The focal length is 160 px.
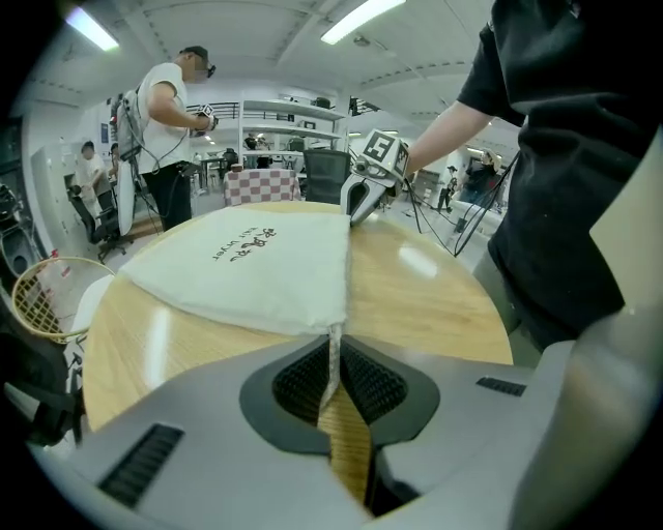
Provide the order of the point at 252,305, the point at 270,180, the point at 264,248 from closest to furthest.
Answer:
1. the point at 252,305
2. the point at 264,248
3. the point at 270,180

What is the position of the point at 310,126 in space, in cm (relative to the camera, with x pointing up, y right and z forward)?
(246.5, -41.2, 235.0)

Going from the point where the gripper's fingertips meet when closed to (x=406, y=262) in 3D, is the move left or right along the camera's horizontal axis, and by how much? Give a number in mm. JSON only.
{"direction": "right", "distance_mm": 105}

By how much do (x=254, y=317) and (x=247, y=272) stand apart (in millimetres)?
54

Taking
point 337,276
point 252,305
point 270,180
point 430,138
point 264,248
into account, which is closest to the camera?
point 252,305

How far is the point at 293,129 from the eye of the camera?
86.18 inches

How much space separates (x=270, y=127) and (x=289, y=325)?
311.3cm

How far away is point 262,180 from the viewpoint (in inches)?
48.21

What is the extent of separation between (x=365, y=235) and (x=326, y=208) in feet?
0.596

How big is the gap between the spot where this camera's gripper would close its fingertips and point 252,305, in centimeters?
8.5

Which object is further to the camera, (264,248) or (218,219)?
(218,219)

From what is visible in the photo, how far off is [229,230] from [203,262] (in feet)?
0.343

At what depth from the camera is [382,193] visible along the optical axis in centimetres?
29.3

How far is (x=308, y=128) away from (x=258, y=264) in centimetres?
313.2

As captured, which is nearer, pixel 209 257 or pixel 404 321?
pixel 404 321

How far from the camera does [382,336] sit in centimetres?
13.1

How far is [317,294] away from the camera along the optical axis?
0.142m

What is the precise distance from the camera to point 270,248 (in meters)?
0.201

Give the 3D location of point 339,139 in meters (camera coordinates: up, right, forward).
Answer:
(2.656, 0.144, 2.921)

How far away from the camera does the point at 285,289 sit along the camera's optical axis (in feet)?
0.486

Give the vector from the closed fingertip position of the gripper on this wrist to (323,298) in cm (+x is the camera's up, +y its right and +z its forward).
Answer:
(1.9, -1.6, 2.8)

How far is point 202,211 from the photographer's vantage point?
2357mm

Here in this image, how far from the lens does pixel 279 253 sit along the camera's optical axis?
19.6 cm

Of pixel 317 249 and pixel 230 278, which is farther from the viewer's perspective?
pixel 317 249

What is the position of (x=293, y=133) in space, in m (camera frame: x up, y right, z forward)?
(2.370, -0.723, 2.389)

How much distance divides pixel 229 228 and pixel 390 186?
0.310 metres
